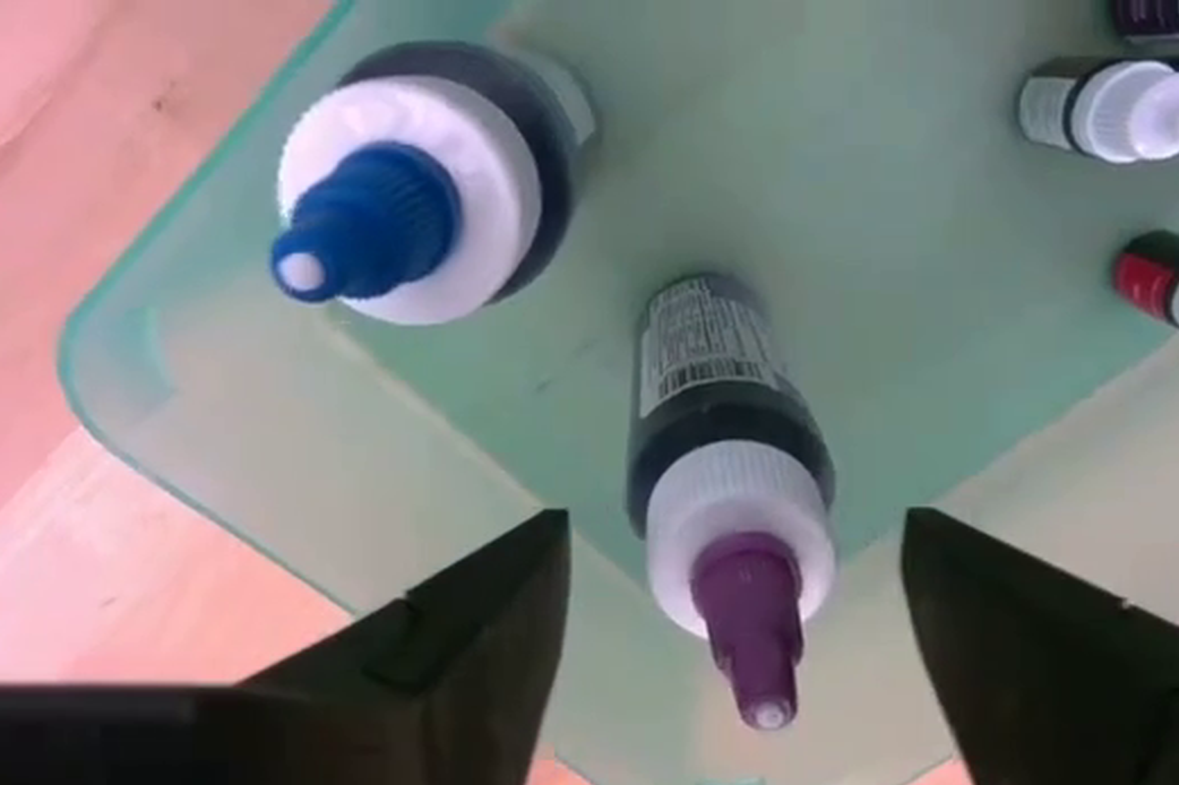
Is the purple-tipped bottle at [725, 510] or is the blue-tipped bottle at [403, 182] the farther one from the camera?
Answer:
The purple-tipped bottle
How wide is the blue-tipped bottle at [403, 182], for grasping purposes?
Answer:
3.5 cm
Checking: how far is the blue-tipped bottle at [403, 182] from the purple-tipped bottle at [725, 510]?
Answer:
5.6 cm
